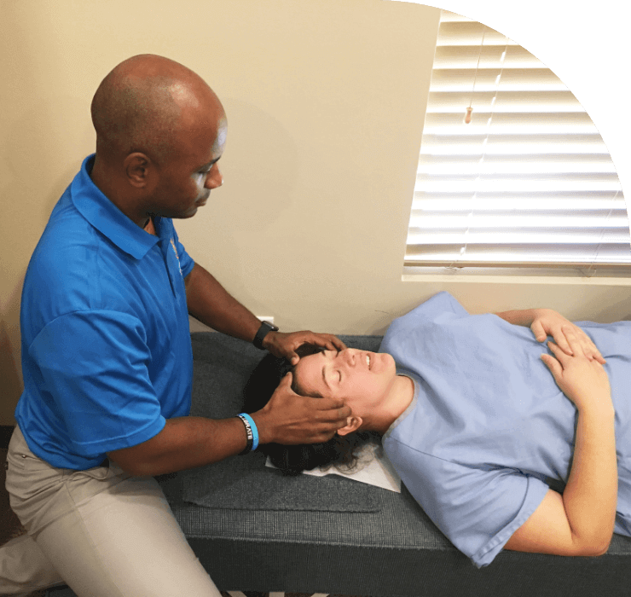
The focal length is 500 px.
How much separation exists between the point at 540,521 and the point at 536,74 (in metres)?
1.33

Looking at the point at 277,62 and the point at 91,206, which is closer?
the point at 91,206

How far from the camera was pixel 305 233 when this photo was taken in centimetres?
179

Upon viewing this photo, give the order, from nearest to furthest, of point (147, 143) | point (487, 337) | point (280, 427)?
point (147, 143) < point (280, 427) < point (487, 337)

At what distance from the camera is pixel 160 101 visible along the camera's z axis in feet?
3.18

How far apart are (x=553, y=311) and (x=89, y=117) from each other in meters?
1.67

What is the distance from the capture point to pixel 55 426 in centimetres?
125

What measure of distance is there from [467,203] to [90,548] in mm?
1588

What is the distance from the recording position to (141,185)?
41.8 inches

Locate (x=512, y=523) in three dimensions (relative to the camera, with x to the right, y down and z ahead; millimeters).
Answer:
(521, 593, 1314)

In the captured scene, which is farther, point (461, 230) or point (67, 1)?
point (461, 230)

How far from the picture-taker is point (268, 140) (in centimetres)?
160

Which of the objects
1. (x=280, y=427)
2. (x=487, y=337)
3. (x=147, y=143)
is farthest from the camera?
(x=487, y=337)

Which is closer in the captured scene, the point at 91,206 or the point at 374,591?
the point at 91,206

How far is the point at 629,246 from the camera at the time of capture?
1946 mm

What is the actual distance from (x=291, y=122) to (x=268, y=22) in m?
0.28

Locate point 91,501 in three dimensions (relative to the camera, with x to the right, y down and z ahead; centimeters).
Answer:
(-59, 53, 131)

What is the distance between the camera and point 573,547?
1.31 meters

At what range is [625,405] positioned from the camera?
1484 millimetres

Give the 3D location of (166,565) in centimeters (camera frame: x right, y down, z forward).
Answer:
(-38, 67, 126)

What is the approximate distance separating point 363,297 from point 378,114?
2.28 ft

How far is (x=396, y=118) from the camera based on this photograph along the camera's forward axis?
1569 millimetres

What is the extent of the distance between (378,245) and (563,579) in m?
1.19
